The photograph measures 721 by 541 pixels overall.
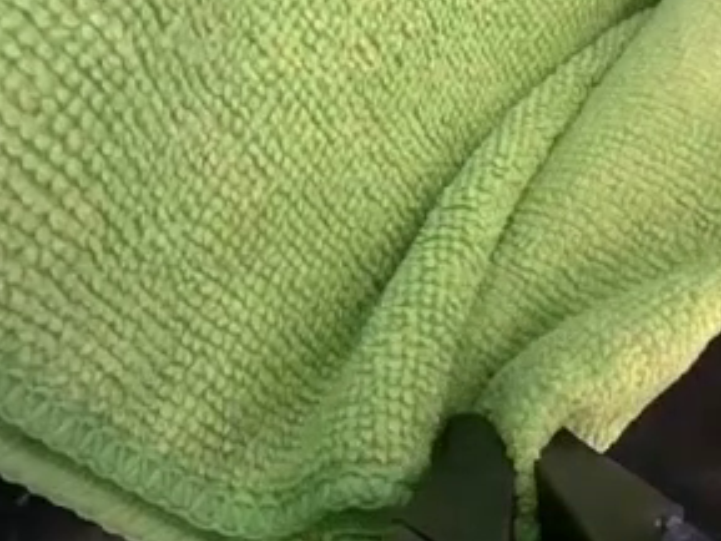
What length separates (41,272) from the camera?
0.264ft

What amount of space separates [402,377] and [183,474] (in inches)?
1.13

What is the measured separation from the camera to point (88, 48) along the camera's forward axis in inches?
3.11

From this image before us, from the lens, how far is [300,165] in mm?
103

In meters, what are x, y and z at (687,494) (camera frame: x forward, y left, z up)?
(0.234, -0.100, -0.068)

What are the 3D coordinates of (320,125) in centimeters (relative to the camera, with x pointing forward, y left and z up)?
(10.5, 0.5, 1.8)

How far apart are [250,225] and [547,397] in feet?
0.137

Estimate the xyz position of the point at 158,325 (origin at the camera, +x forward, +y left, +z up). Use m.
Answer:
(0.091, 0.022, -0.006)

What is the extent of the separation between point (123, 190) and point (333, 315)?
3.4cm

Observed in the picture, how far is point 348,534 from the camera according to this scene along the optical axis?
101mm

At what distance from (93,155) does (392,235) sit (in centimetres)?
4.6

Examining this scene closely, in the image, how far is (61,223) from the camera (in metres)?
0.081

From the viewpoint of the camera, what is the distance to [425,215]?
0.120 metres

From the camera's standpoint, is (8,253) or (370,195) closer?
(8,253)

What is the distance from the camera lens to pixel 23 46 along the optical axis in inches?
2.93

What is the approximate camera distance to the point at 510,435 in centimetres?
9.4

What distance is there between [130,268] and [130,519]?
2.8 cm

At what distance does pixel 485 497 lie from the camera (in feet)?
0.252

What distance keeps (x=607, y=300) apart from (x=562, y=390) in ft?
0.074
